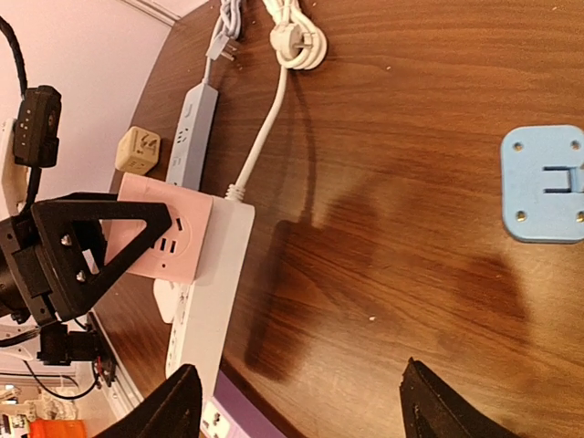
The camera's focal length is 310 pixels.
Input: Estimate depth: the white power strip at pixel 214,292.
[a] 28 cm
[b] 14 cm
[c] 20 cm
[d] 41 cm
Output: [c] 20 cm
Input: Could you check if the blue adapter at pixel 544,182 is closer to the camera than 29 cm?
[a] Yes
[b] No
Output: [a] Yes
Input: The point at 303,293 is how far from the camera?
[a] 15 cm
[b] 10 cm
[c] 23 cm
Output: [c] 23 cm
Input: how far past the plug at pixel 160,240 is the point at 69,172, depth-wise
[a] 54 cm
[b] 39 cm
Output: [b] 39 cm
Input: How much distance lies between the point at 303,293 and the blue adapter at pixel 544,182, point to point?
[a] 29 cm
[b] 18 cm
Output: [b] 18 cm
